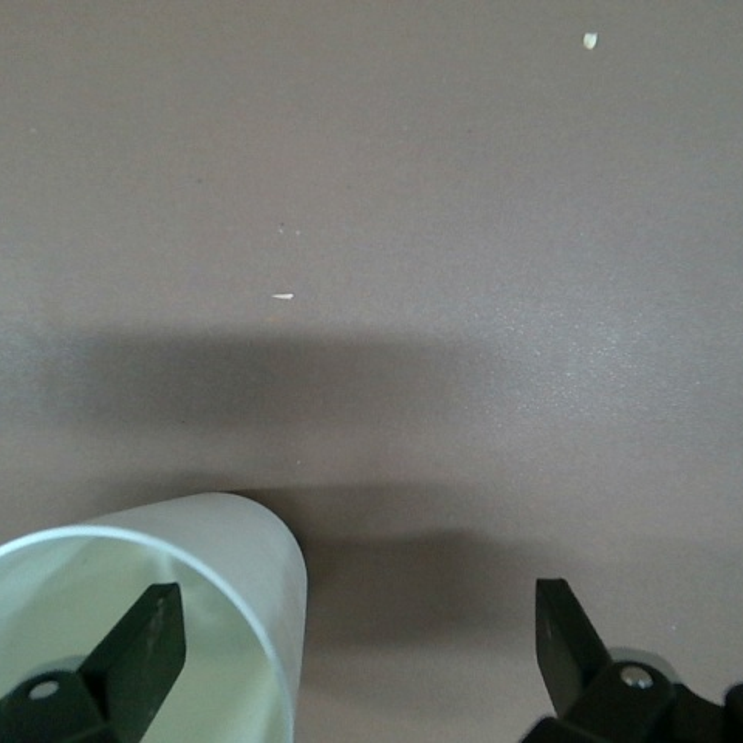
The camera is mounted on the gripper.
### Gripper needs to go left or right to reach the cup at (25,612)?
left

